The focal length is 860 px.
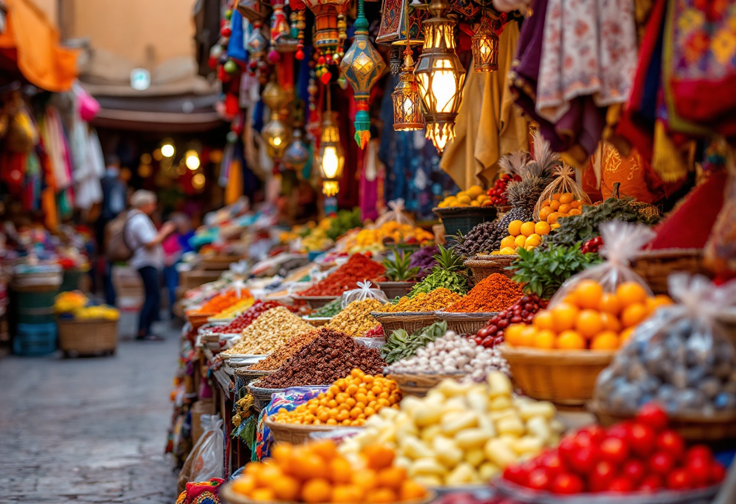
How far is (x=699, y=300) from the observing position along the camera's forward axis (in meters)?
1.93

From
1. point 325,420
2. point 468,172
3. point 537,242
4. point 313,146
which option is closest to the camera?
point 325,420

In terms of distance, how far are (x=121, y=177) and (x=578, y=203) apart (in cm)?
1622

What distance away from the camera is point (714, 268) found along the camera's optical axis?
2146mm

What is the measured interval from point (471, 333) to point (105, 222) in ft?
48.8

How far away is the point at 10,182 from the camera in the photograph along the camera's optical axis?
1164cm

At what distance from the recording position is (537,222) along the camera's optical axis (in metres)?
3.97

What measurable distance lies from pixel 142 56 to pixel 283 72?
12435 mm

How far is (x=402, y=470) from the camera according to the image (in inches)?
78.9

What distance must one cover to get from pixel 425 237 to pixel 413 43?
6.84ft

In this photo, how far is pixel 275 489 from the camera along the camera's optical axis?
196 cm

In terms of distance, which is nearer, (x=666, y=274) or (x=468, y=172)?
(x=666, y=274)

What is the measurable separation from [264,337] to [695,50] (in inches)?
112

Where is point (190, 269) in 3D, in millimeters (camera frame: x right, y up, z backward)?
(-2607, -262, -12586)

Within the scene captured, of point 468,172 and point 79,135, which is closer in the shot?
point 468,172

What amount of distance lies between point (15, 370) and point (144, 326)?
2.84 m

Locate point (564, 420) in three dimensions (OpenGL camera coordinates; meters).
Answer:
(0.51, -0.43, -2.21)

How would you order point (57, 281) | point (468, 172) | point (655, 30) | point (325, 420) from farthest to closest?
1. point (57, 281)
2. point (468, 172)
3. point (325, 420)
4. point (655, 30)

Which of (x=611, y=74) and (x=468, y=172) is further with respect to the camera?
(x=468, y=172)

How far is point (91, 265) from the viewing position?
17281 mm

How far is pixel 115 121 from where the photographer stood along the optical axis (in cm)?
1666

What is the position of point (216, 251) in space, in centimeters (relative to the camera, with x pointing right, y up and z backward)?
(-229, 0, -1295)

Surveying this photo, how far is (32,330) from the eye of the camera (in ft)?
37.9
